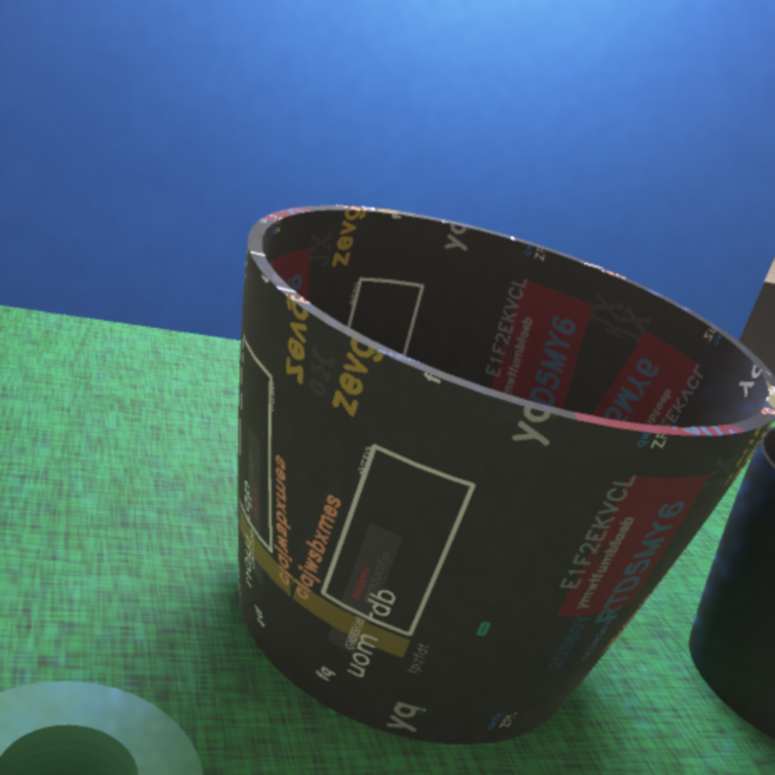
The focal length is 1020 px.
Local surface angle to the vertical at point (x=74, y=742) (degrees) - 0 deg
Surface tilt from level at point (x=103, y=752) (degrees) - 90 deg
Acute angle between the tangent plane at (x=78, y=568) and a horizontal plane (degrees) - 0 deg
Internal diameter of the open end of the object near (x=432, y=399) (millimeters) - 156 mm
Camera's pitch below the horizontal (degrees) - 23 deg
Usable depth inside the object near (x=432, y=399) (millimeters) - 116 mm
